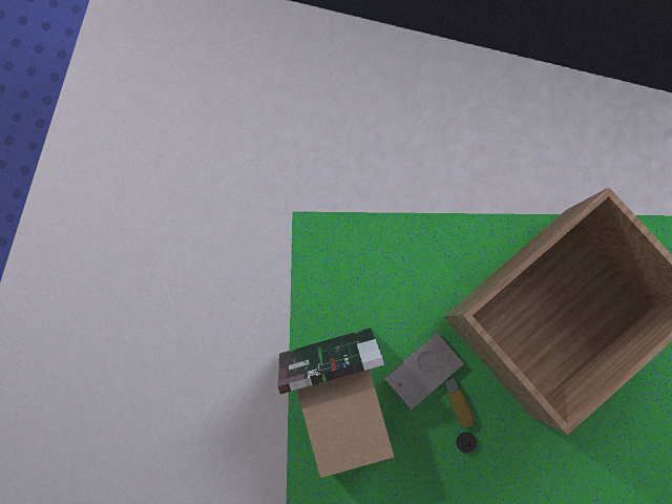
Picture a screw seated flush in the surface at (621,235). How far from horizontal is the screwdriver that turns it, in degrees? 0
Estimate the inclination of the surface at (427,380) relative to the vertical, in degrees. 90
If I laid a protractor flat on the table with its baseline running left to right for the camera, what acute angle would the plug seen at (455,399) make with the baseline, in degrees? 67
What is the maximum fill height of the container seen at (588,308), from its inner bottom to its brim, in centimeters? 12
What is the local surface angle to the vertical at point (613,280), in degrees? 90
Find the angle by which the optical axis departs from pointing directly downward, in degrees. 6
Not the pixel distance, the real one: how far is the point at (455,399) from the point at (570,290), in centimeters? 19
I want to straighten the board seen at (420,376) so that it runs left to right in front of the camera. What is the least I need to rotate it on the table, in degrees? 40
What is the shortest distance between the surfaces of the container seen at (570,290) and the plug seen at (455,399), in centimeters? 4
